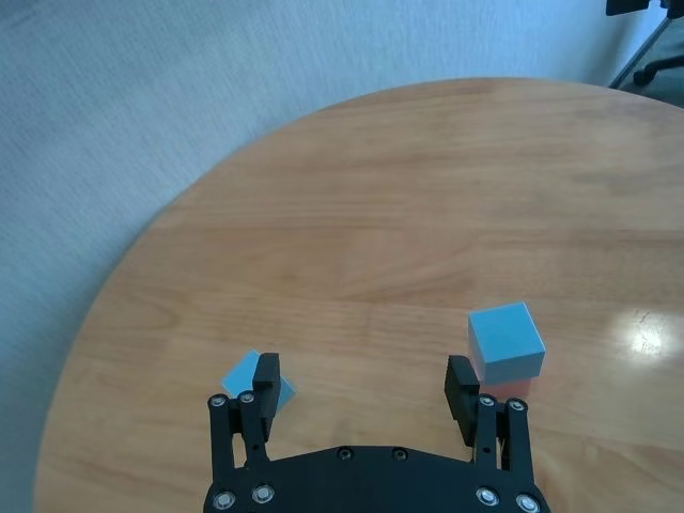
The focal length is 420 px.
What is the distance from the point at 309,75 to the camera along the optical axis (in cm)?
54.7

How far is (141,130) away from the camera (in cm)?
42.8

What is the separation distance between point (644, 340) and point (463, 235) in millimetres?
139

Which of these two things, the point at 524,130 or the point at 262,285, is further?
the point at 524,130

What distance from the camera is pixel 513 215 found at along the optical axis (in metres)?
0.34

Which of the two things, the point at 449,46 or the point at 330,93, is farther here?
the point at 449,46

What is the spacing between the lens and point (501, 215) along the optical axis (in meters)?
0.34

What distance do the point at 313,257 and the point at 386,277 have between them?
0.07 m

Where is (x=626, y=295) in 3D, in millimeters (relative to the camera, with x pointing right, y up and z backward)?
(188, -22, -269)

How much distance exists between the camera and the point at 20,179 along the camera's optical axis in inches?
14.57

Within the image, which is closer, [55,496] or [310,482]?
[310,482]

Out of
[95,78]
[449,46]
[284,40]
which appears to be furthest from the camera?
[449,46]

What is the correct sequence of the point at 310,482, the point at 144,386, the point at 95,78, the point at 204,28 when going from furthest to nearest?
1. the point at 204,28
2. the point at 95,78
3. the point at 144,386
4. the point at 310,482

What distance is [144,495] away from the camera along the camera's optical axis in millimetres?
272

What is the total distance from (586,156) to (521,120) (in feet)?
0.26

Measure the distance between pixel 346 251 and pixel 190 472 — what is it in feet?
0.66

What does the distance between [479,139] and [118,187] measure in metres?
0.37

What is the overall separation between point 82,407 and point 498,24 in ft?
3.02

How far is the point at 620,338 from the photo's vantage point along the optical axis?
254mm

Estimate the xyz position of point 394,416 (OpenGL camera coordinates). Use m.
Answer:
(0.036, -0.097, -0.262)

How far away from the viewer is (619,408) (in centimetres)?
23.1

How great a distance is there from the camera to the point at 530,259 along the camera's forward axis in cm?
30.6

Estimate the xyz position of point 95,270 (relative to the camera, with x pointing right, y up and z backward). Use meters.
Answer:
(-0.262, -0.011, -0.451)
